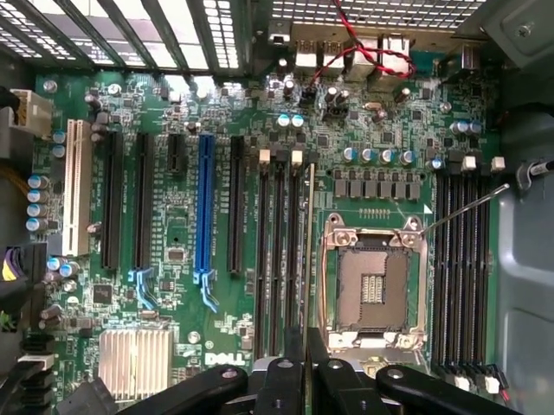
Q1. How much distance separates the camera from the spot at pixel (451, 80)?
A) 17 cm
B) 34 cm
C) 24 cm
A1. C) 24 cm

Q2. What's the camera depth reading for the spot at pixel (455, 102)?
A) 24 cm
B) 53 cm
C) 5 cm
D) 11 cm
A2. A) 24 cm

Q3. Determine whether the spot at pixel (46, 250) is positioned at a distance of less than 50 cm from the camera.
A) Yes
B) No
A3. A) Yes

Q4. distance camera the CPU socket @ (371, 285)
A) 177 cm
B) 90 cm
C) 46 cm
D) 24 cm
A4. D) 24 cm

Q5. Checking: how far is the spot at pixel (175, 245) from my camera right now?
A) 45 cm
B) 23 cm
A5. B) 23 cm

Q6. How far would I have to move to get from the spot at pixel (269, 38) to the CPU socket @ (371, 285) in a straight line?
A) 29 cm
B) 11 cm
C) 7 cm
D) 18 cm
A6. D) 18 cm

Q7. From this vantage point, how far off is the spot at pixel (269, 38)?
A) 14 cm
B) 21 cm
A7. B) 21 cm

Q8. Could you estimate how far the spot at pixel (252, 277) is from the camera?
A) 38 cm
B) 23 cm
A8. B) 23 cm

